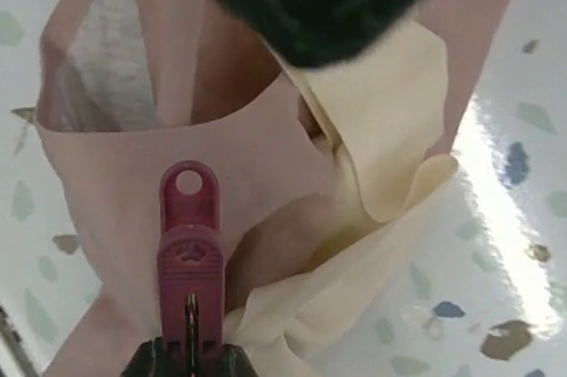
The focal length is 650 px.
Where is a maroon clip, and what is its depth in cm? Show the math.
Position in the image: (189, 250)
Edges: (159, 285), (223, 285)
Apparent size = 223 − 159 = 64 px
Physical size ≈ 1.3 cm
Distance = focal length × physical size / apparent size = 650 × 1.3 / 64 = 13.2 cm
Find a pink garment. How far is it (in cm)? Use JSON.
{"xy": [141, 57], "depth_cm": 19.5}
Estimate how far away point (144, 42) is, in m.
0.193
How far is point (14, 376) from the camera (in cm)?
28.8
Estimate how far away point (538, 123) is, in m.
0.221
